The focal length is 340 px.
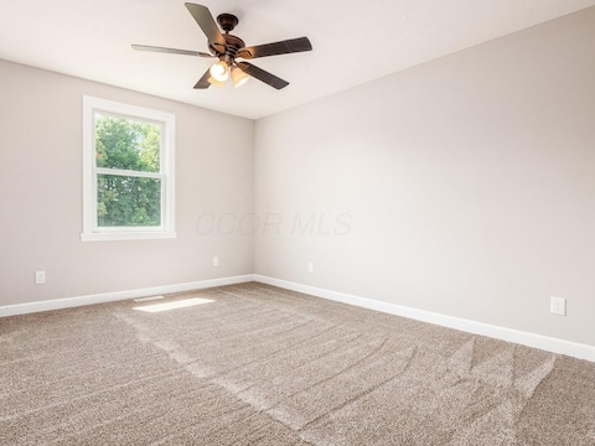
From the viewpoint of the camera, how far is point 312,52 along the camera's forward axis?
307 cm

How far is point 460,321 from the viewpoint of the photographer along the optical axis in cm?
314

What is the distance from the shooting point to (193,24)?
256 centimetres

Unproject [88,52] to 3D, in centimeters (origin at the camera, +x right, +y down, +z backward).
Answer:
(-190, -155, -294)

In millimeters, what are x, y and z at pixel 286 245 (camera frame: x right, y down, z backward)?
(-163, 323, -4763)

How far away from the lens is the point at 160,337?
8.91ft

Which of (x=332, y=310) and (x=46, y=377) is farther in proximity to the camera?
(x=332, y=310)

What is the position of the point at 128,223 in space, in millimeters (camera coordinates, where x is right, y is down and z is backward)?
(-2071, 9, -3995)

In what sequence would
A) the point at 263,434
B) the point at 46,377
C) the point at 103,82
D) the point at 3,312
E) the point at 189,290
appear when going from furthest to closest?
the point at 189,290 > the point at 103,82 > the point at 3,312 > the point at 46,377 > the point at 263,434

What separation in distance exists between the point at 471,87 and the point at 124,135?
369 cm

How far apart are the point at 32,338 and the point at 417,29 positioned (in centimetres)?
391

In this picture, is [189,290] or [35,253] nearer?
[35,253]

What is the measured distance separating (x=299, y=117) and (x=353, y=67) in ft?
4.18

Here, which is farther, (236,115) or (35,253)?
(236,115)

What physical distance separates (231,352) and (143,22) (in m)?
2.58

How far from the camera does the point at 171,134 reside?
4.28 metres

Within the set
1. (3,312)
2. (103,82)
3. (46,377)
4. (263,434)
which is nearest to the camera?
(263,434)

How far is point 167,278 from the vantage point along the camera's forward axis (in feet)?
14.1

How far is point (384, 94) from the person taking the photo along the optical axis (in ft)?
12.0

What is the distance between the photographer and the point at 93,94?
142 inches

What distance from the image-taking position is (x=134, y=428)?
1519mm

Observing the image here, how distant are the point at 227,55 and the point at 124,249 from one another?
2607mm

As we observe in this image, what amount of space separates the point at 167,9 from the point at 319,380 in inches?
107
